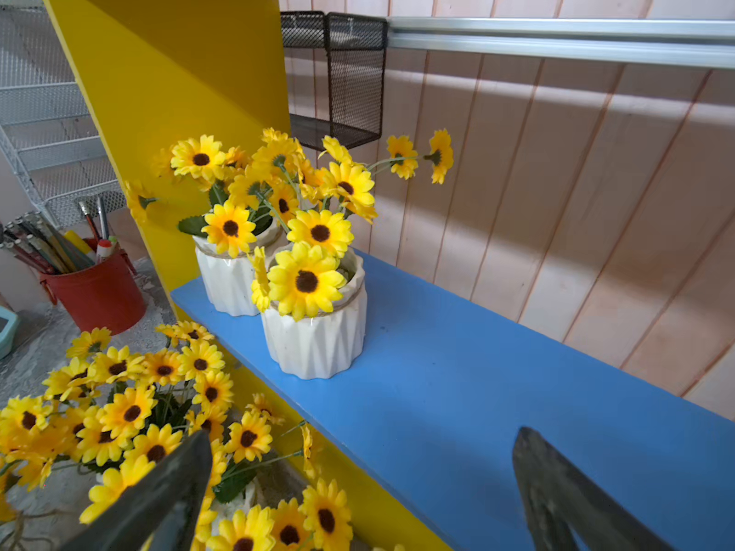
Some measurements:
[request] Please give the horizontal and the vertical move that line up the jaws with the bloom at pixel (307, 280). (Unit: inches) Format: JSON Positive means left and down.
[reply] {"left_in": 1.2, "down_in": -0.6}
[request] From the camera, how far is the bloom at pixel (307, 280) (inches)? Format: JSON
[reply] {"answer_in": 6.2}
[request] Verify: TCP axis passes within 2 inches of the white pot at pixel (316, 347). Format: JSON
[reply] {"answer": false}
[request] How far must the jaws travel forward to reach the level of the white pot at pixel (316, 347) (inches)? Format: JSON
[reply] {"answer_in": 5.1}
